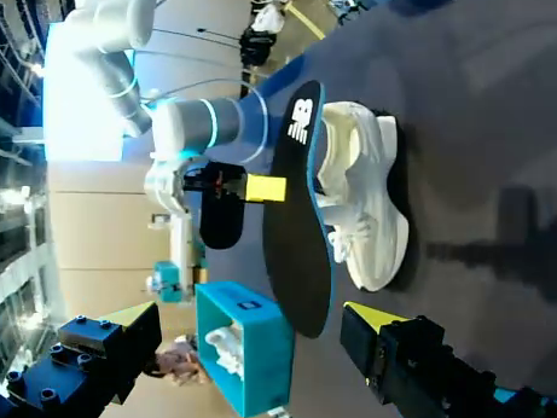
(1) Distance of the spot at (120, 344) relative to the spot at (185, 70)? Measure in m. A rough figure will do.
Solution: 2.5
(2) Report the depth value at the spot at (128, 205). Measure in m. A rough figure will do.
Solution: 2.0
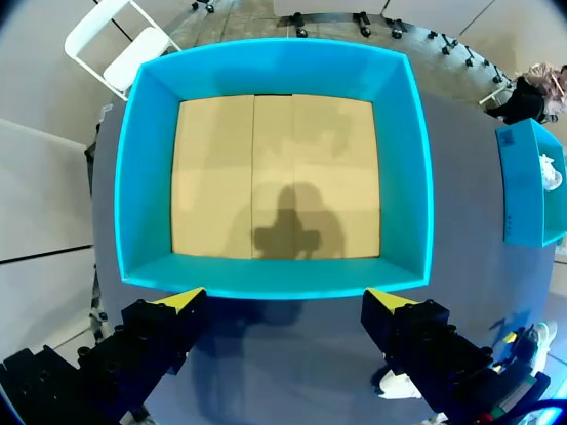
(3) Distance of the spot at (196, 198) relative to the spot at (343, 111)? Measure in m. A rough figure will do.
Solution: 0.3
(4) Report the depth value at the spot at (306, 266). Measure in m. A rough figure will do.
Solution: 0.3
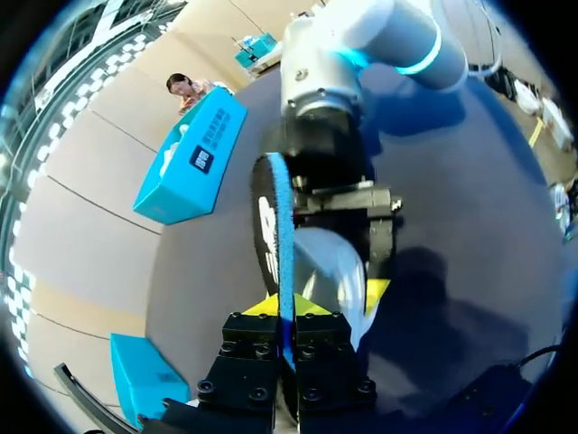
(5) Distance of the spot at (409, 297) relative to the spot at (412, 212)? Measure in m. A rough figure will do.
Solution: 0.1
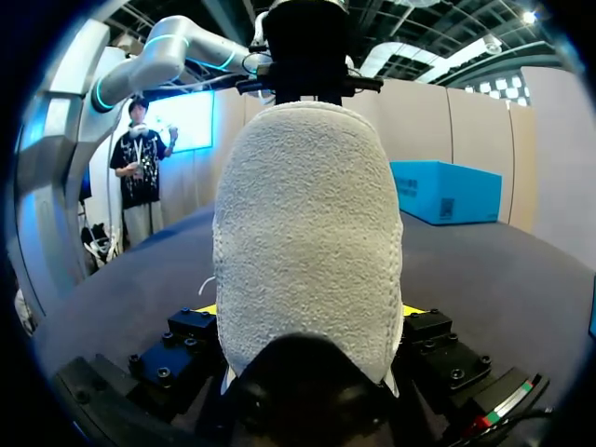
(6) Distance of the spot at (200, 220) relative to the spot at (367, 111)? Measure in m. A rough figure will do.
Solution: 1.8
